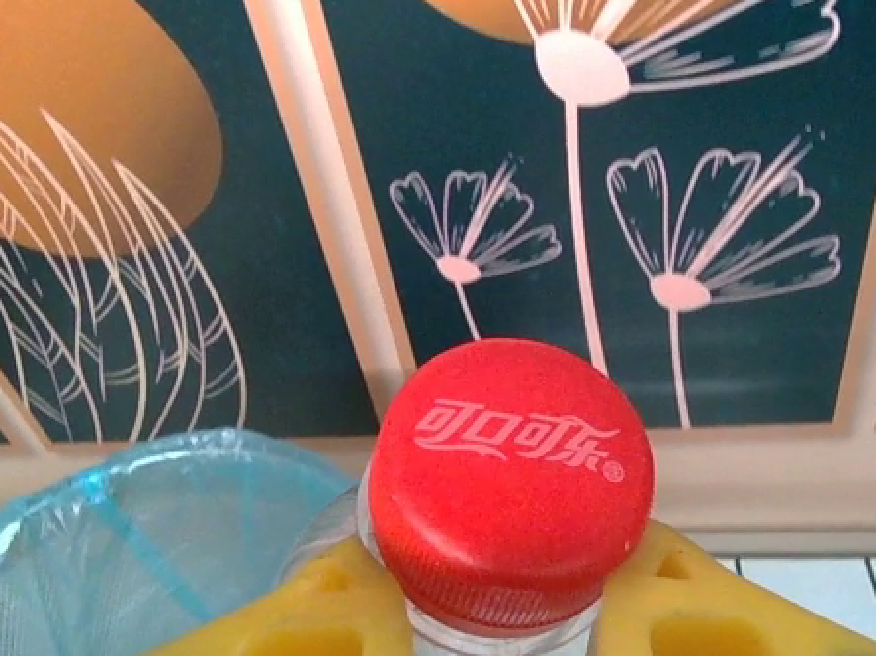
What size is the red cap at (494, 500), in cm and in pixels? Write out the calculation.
Actual size ≈ 3.0 cm
Edges: (417, 606), (591, 368)
Apparent size = √((591 − 417)² + (606 − 368)²) = 295 px
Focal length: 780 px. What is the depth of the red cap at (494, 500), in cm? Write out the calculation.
Distance from the camera = focal length × actual size ÷ apparent size = 780 × 3.0 ÷ 295 = 7.9 cm
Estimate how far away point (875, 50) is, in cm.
41.2
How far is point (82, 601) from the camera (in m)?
0.429
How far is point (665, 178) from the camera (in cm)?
47.2
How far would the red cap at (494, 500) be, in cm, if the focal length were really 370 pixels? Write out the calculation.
Distance from the camera = focal length × actual size ÷ apparent size = 370 × 3.0 ÷ 295 = 3.8 cm
